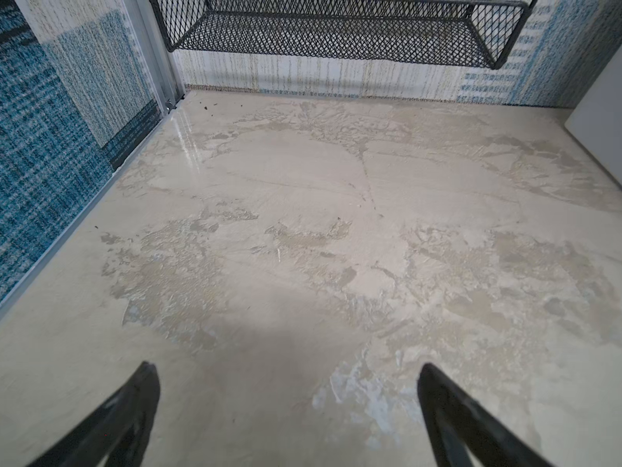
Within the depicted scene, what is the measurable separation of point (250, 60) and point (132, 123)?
19.1cm

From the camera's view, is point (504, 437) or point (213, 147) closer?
point (504, 437)

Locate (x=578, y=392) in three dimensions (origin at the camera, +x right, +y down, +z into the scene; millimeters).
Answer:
(150, 83, 166)

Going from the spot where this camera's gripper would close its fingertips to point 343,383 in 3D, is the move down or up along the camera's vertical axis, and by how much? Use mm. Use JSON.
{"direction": "down", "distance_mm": 34}

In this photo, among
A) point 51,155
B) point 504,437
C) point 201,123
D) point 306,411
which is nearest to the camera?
point 504,437

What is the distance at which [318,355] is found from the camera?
0.546 feet

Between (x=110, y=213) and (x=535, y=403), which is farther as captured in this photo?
(x=110, y=213)

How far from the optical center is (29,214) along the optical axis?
0.231 metres

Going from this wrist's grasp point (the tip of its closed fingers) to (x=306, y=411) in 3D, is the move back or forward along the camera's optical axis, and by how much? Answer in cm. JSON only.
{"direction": "forward", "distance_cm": 5.4}

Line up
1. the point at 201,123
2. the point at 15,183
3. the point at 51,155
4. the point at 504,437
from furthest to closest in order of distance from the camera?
1. the point at 201,123
2. the point at 51,155
3. the point at 15,183
4. the point at 504,437

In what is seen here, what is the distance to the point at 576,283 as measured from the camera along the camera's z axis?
0.208 meters

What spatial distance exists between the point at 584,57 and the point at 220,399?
52.8cm

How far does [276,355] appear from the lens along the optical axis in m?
0.165

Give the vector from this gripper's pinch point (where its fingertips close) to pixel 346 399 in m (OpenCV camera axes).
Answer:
(0.029, 0.040, 0.059)

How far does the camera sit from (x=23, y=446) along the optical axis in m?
0.128

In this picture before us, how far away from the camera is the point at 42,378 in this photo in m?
0.147

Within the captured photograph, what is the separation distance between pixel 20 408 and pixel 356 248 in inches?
9.18

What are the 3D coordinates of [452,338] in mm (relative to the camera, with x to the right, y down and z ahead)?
(90, 62, 178)

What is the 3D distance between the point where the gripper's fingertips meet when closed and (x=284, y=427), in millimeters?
70

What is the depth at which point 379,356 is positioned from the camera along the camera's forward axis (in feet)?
0.553

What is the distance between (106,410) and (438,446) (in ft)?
0.328

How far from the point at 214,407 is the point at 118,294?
106mm

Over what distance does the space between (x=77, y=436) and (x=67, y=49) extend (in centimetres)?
35.6

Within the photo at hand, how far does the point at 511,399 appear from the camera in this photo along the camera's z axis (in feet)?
0.526

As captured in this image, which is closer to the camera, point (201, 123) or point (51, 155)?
point (51, 155)

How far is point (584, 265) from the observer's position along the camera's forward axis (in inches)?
8.59

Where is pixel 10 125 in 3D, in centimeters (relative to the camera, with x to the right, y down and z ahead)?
(-26.9, -9.0, 20.6)
